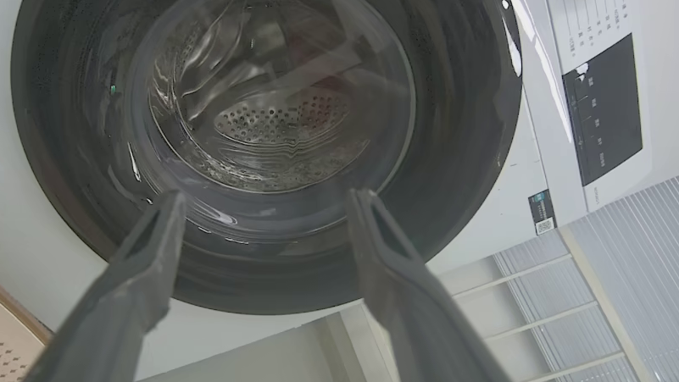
the spot at 241,168 depth estimate (mm): 528
the spot at 558,159 z-depth (mm): 525
depth to the spot at 426,378 (mm): 65
d(the spot at 414,38, the spot at 154,24) (mm): 252
distance camera to the spot at 414,38 (mm): 408
more remote of the spot at 154,24 and the spot at 618,161: spot at 618,161
line length the spot at 618,161 to the spot at 241,168 (mm): 458
Euclidean distance the spot at 293,296 to the spot at 558,159 (mm): 355
